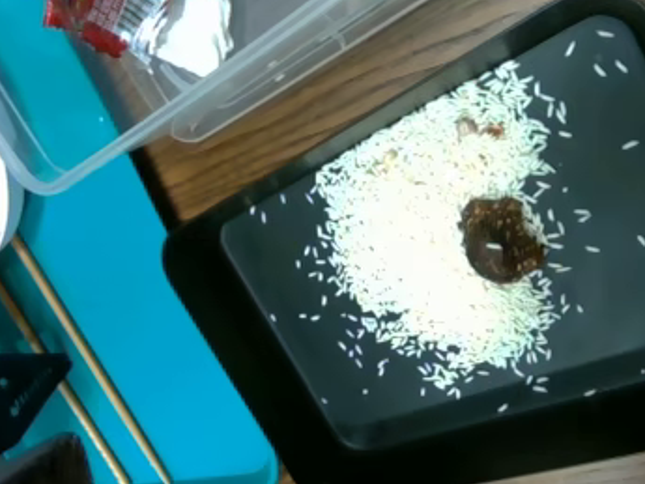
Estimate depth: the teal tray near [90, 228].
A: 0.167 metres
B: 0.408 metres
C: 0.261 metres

B

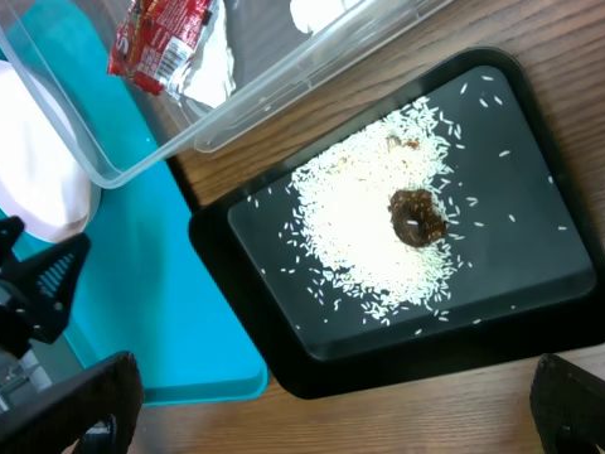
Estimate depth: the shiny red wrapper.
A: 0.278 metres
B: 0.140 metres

A

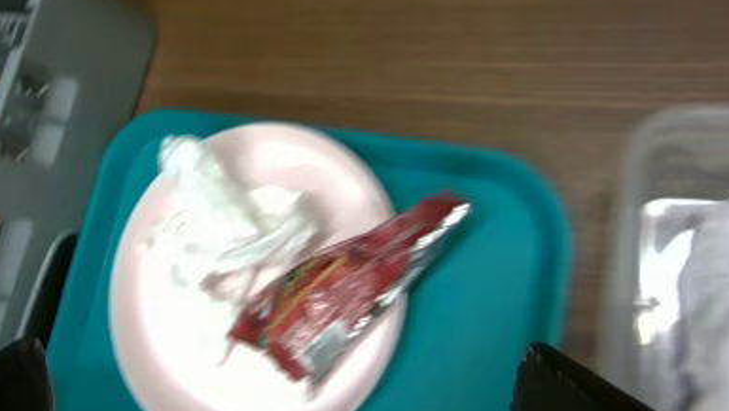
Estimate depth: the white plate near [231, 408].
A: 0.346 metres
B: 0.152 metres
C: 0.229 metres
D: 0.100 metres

A

